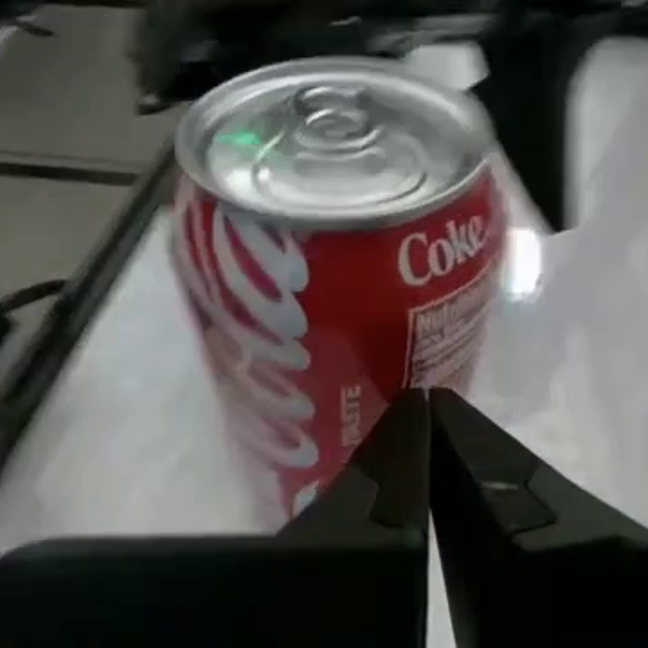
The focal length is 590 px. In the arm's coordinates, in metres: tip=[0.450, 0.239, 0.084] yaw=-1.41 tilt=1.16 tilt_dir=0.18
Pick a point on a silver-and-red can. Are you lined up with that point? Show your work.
Silver-and-red can: at (337, 240)
Spot straight below the gripper: (418, 593)
Gap right in the picture ≈ -0.016 m
Gap up in the picture ≈ 0.010 m
Picture right, in the arm's axes = (cos(yaw), sin(yaw)) = (cos(-1.41), sin(-1.41)) = (0.160, -0.987)
Picture up, in the arm's axes = (-sin(yaw), cos(yaw)) = (0.987, 0.160)
Move = gap right × picture right + gap up × picture up = -0.016 × (0.160, -0.987) + 0.010 × (0.987, 0.160) = (0.007, 0.017) m
Target = tip + move = (0.450, 0.239) + (0.007, 0.017) = (0.457, 0.256) m
Length of the move = √(0.007² + 0.017²) = 0.018 m
Lined up (within 0.02 m)? 0.018 < 0.02, so yes
